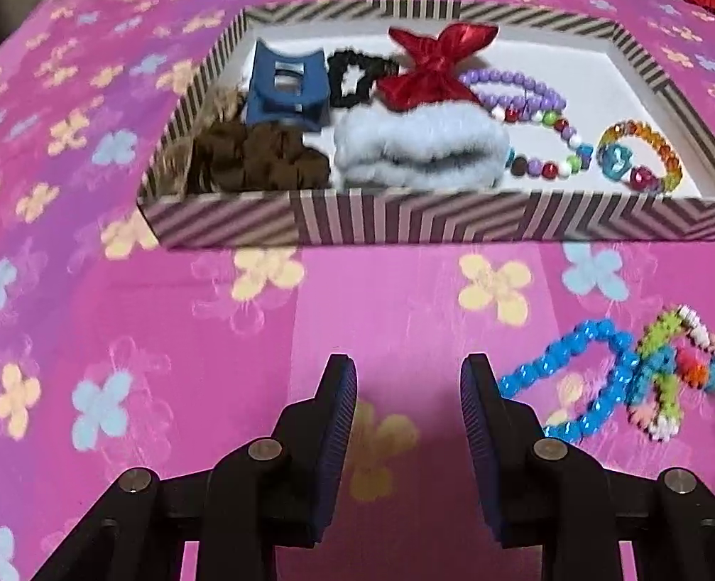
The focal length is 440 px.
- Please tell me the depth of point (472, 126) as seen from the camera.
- The depth is 19.1 cm.
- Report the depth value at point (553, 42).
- 30.9 cm from the camera.
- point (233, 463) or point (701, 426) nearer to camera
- Point (233, 463).
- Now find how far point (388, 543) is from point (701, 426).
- approx 14.5 cm
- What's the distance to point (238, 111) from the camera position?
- It's 25.3 cm away.
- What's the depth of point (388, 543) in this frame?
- Looks like 14.0 cm.
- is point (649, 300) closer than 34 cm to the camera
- Yes
